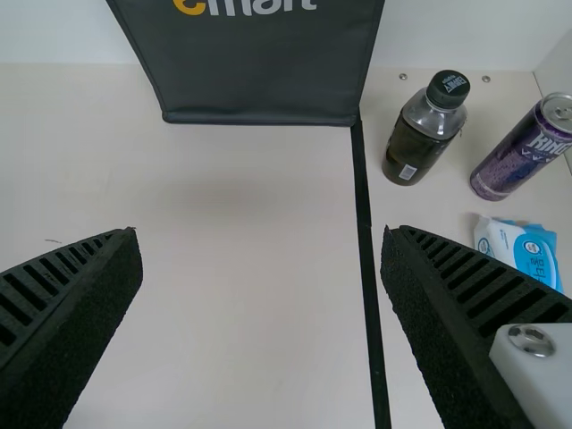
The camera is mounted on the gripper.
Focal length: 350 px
Input: Check whether the width of the dark bottle is under 1.8 inches.
(A) No (B) Yes
Output: A
Input: camera to the purple can distance pls
(A) 7 inches (B) 34 inches (C) 16 inches (D) 75 inches
Output: C
